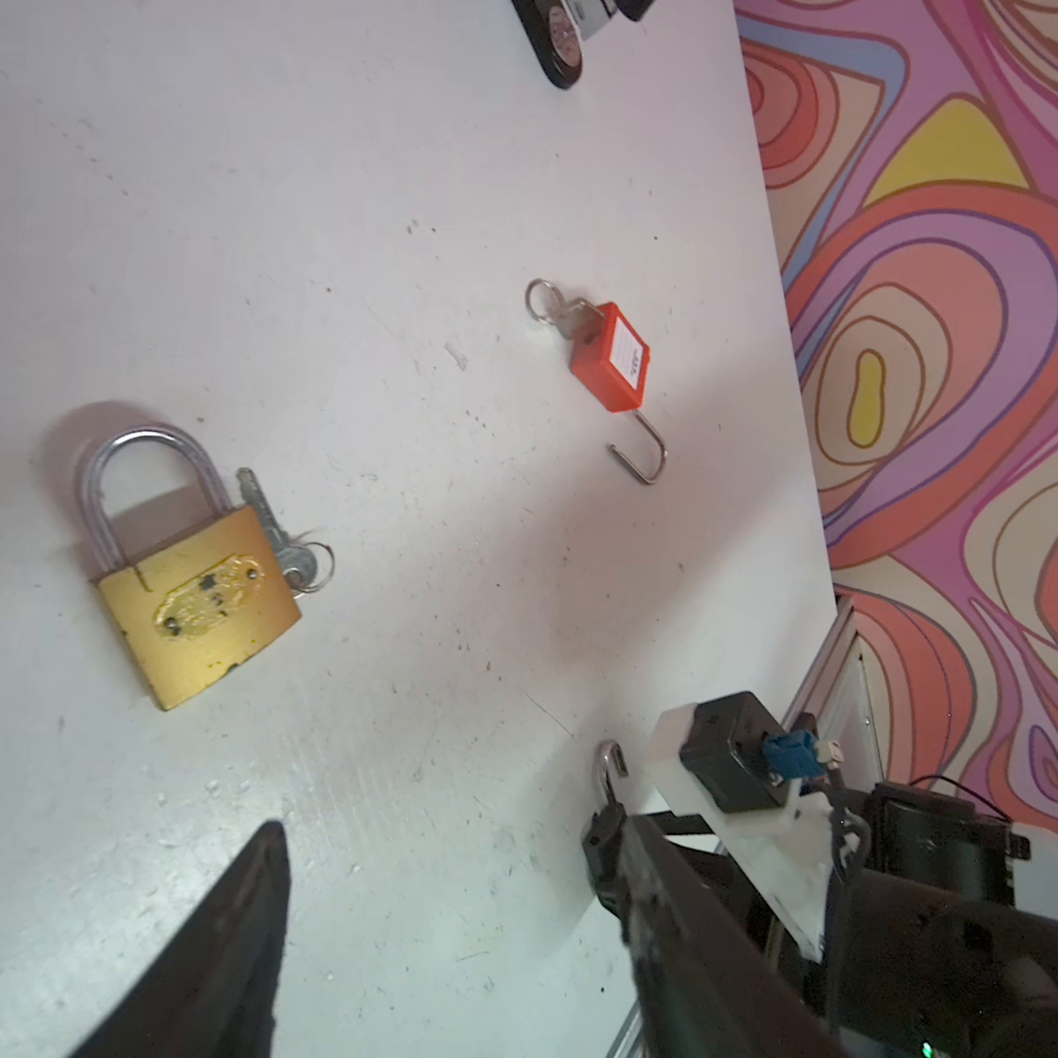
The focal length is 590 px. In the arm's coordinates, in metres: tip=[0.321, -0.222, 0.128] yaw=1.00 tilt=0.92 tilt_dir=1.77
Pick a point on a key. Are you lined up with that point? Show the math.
Key: at (277, 540)
Spot straight below the gripper: (181, 737)
Offset right in the picture: about 0.028 m
Offset up in the picture: about 0.057 m
Picture right, in the arm's axes = (cos(yaw), sin(yaw)) = (cos(1.00), sin(1.00)) = (0.540, 0.841)
Picture up, in the arm's axes = (-sin(yaw), cos(yaw)) = (-0.841, 0.540)
Move = offset right * picture right + offset up * picture up = 0.028 * (0.540, 0.841) + 0.057 * (-0.841, 0.540) = (-0.033, 0.054) m
New position = tip + move = (0.321, -0.222) + (-0.033, 0.054) = (0.288, -0.168) m
Length of the move = sqrt((-0.033)^2 + 0.054^2) = 0.063 m
Lined up (within 0.02 m)? 0.063 >= 0.02, so no
